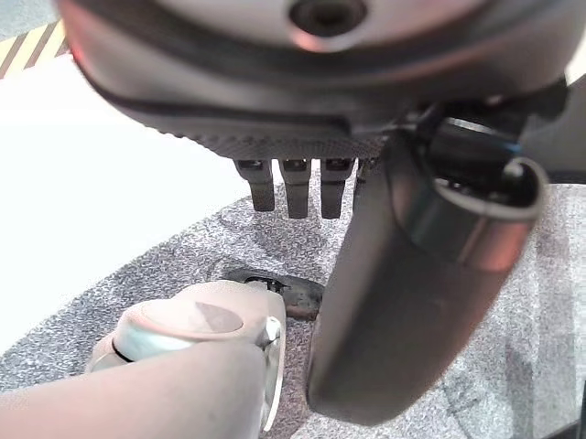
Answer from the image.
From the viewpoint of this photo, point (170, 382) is 11.0 cm away.
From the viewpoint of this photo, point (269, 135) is 7.0 cm away.
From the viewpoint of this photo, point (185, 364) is 12.7 cm away.
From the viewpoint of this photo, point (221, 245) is 50.0 cm away.
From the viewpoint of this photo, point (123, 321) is 14.9 cm away.
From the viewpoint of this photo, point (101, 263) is 47.4 cm away.
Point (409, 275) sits 6.4 cm from the camera.
